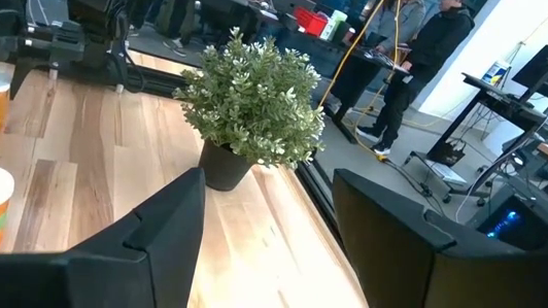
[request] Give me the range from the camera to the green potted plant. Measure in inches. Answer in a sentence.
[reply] The green potted plant lies at roughly 15.7 in from the camera.
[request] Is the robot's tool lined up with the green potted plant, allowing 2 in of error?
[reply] no
